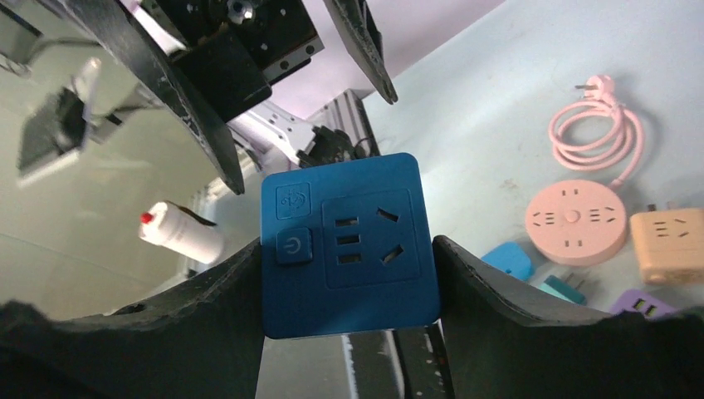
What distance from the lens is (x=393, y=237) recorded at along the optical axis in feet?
0.385

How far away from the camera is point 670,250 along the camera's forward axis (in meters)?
0.319

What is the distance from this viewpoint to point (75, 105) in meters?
0.630

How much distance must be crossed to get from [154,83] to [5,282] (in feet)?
5.586

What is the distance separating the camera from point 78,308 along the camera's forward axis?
152.3 cm

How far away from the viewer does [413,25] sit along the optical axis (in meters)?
0.771

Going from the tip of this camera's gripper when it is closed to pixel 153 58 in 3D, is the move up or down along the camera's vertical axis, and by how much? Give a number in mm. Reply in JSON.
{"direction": "up", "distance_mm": 90}

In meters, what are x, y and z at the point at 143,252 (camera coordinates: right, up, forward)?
(-0.987, -0.244, 1.653)

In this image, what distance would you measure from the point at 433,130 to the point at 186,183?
4.753 feet

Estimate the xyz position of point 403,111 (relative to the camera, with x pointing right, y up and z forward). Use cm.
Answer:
(9.6, 17.6, 71.4)

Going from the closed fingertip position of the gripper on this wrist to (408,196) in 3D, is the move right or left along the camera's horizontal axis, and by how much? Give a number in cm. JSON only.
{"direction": "right", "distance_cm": 1.9}

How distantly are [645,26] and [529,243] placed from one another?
36.4cm

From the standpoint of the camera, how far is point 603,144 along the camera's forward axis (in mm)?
454

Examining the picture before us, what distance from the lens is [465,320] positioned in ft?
0.335

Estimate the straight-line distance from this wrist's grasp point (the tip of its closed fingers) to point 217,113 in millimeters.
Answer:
127

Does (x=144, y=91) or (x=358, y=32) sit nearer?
(x=358, y=32)

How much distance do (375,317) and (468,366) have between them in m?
0.029

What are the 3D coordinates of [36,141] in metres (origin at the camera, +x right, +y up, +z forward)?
(-0.672, 0.123, 0.745)

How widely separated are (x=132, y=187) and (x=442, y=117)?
149.6 centimetres

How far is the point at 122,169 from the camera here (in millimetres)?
1547

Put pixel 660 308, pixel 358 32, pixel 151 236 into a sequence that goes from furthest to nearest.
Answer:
1. pixel 151 236
2. pixel 660 308
3. pixel 358 32

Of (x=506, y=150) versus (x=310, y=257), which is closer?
(x=310, y=257)

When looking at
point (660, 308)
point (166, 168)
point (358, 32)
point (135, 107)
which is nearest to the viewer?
point (358, 32)

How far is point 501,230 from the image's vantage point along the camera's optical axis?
47.8 cm

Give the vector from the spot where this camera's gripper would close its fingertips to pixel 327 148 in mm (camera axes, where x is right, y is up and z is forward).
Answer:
(-42, 98, 407)

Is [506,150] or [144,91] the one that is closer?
[506,150]

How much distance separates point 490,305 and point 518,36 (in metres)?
0.690
